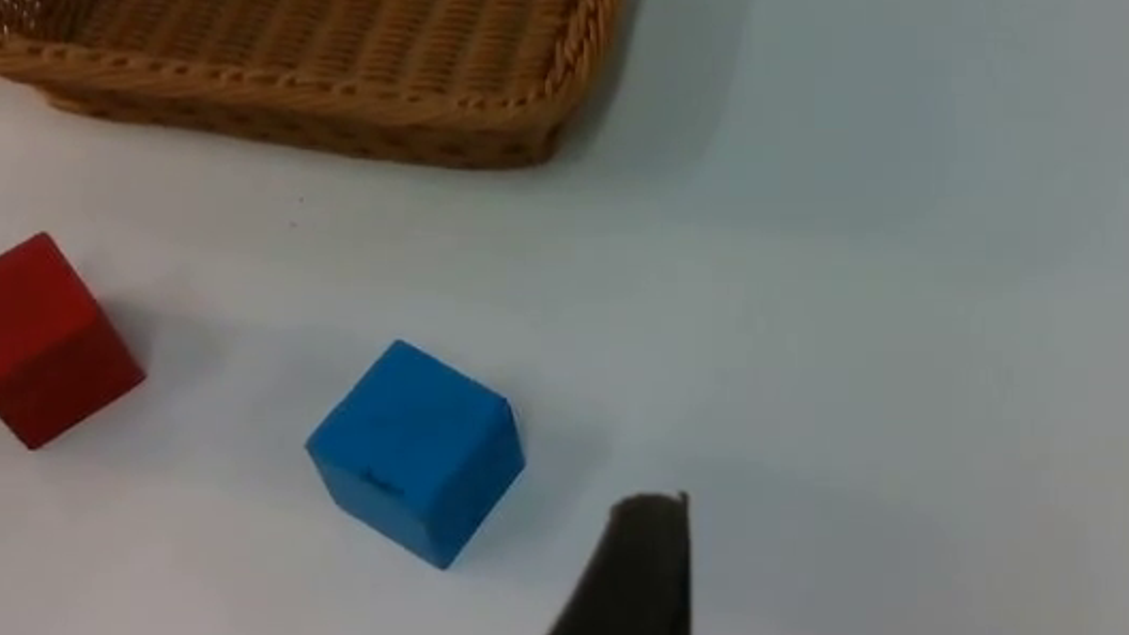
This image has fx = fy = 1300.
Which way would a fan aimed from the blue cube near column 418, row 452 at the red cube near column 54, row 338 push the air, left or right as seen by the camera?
left
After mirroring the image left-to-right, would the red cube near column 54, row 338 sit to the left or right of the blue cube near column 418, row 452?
right
